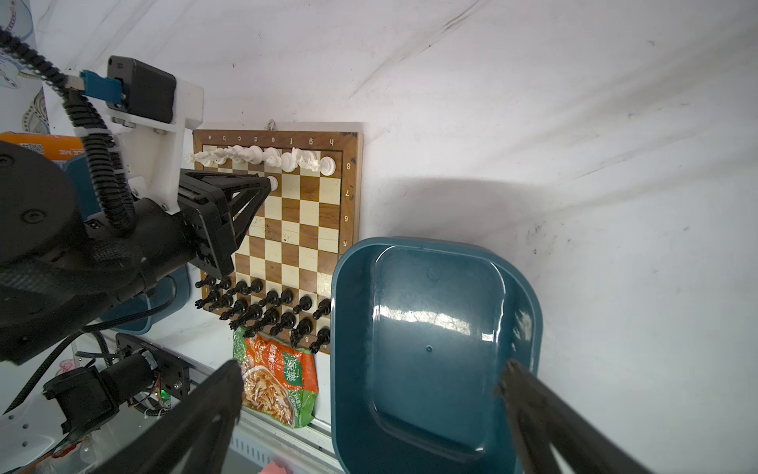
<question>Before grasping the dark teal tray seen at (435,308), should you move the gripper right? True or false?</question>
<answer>True.</answer>
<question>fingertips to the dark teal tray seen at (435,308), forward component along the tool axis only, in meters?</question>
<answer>0.143 m.</answer>
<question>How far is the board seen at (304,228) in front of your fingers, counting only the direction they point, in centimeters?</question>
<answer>20.8 cm.</answer>
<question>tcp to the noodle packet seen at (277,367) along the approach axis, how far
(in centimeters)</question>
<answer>17.3 cm.</answer>
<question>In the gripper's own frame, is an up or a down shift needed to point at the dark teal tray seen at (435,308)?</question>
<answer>Down.</answer>
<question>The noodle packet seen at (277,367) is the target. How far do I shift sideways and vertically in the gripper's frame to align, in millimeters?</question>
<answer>120 mm left, 228 mm down.</answer>
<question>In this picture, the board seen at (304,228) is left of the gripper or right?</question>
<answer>Left.</answer>
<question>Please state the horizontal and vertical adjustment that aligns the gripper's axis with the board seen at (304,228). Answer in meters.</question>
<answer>0.073 m left, 0.052 m down.</answer>
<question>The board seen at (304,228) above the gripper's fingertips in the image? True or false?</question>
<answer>True.</answer>
